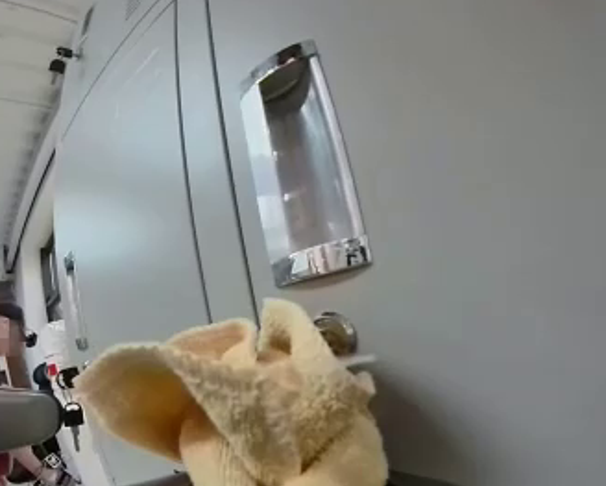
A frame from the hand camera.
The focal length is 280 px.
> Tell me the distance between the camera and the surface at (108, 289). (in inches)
~7.8 inches.
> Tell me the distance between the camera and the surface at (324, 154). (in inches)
~4.4 inches.
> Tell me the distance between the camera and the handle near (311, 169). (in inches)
~4.4 inches.
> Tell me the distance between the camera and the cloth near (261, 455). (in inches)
~2.0 inches.
